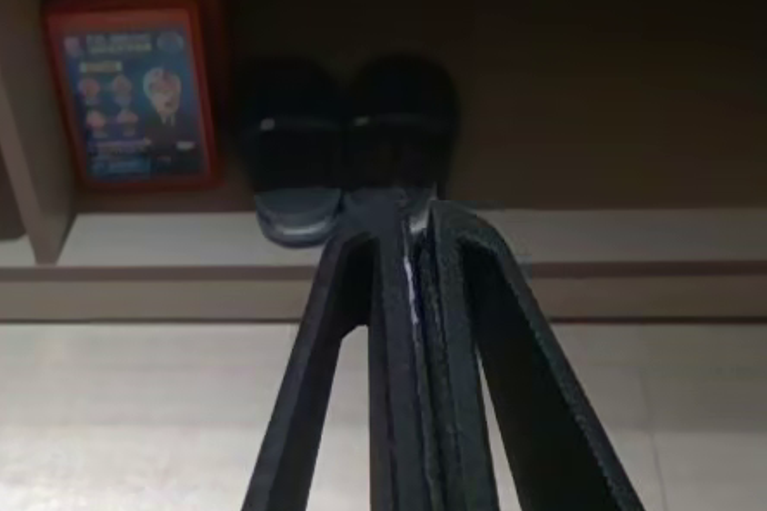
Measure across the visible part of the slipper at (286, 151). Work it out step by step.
True span ≈ 9.6 cm
Endpoints: (240, 151), (341, 151)
Span in the image = 341 − 240 = 101 px
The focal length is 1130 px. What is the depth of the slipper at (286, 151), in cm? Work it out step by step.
Distance = focal length × true span / span in the image = 1130 × 9.6 / 101 = 107.4 cm
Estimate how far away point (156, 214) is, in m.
1.066
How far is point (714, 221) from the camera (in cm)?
102.1
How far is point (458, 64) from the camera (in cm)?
122.1
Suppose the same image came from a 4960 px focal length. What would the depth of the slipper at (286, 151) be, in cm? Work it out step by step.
Distance = focal length × true span / span in the image = 4960 × 9.6 / 101 = 471.4 cm
